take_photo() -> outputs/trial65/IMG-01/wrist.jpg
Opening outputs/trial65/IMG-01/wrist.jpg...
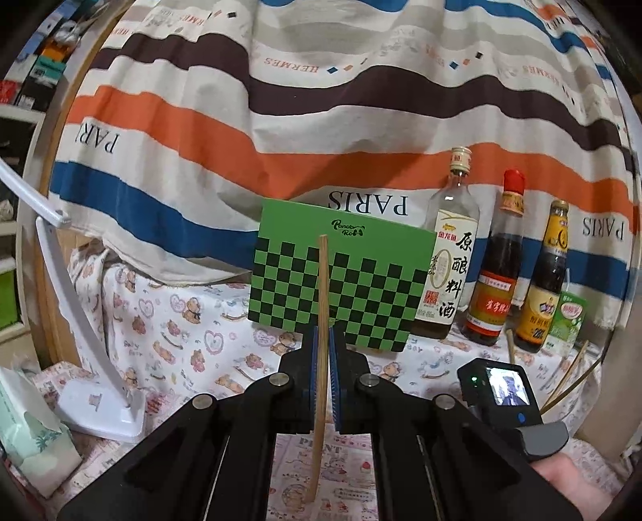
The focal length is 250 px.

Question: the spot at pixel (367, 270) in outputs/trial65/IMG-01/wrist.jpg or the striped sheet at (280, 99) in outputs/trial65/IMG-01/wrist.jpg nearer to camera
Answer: the spot at pixel (367, 270) in outputs/trial65/IMG-01/wrist.jpg

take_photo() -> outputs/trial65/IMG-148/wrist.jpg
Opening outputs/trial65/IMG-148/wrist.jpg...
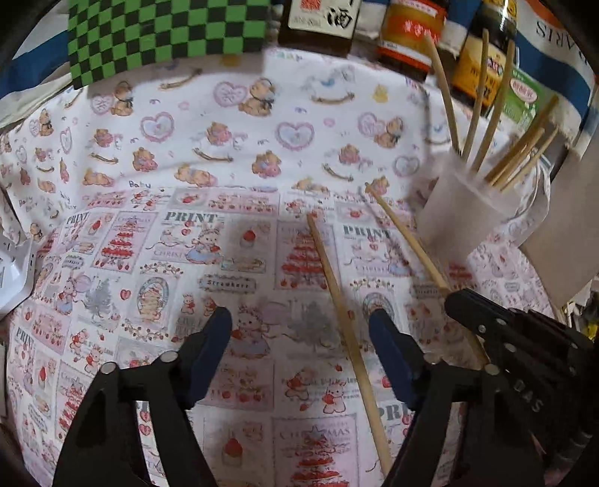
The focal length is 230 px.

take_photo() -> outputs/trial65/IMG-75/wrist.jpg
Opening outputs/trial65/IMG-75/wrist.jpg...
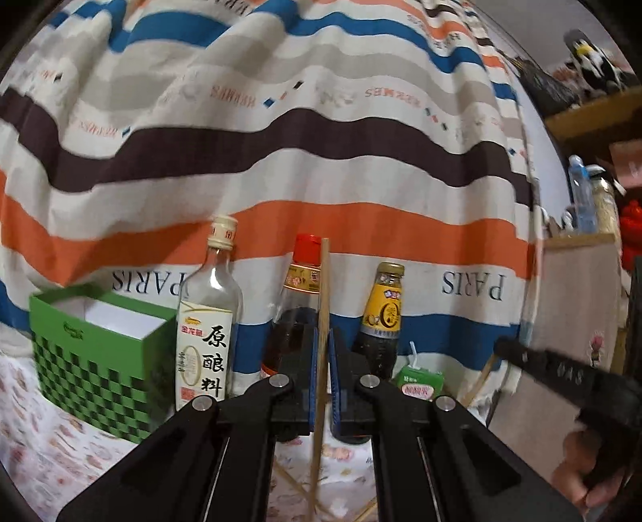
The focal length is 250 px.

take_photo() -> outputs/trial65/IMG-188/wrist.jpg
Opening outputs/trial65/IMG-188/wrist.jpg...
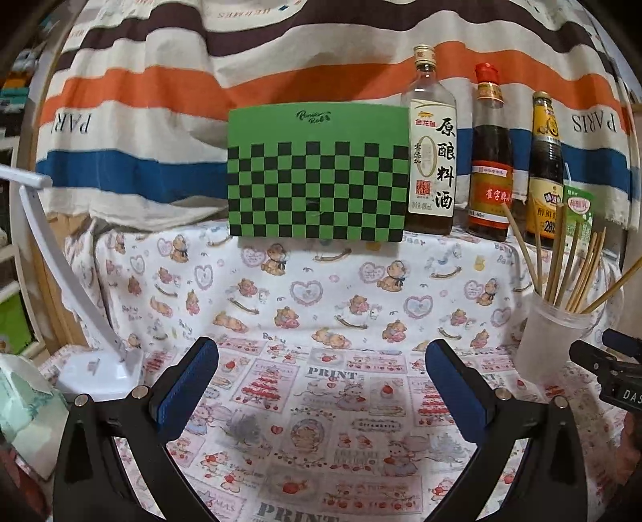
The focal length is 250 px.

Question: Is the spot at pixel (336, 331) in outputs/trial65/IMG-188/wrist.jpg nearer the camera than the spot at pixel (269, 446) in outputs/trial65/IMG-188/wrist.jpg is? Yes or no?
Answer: no

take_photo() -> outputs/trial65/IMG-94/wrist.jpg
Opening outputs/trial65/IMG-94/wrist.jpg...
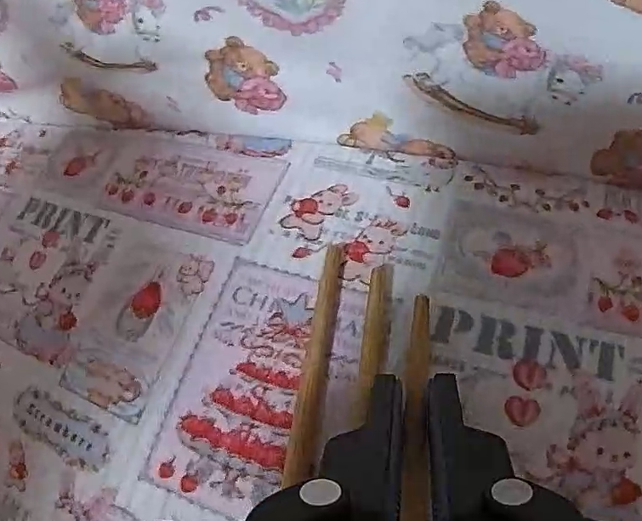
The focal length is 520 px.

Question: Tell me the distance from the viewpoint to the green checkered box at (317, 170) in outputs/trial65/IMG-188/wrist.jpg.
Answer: 21.3 centimetres

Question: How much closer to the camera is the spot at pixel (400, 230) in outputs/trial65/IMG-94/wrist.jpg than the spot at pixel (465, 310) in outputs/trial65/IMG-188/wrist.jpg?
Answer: 11.0 centimetres

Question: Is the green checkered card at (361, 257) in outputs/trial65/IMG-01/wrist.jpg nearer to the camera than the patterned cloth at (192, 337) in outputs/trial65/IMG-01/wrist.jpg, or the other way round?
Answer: the green checkered card

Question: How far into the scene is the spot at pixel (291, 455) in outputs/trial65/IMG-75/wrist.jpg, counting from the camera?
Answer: 22.4 centimetres

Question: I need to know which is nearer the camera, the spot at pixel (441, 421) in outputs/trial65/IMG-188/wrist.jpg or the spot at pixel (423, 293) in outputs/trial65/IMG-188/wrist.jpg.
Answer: the spot at pixel (441, 421) in outputs/trial65/IMG-188/wrist.jpg

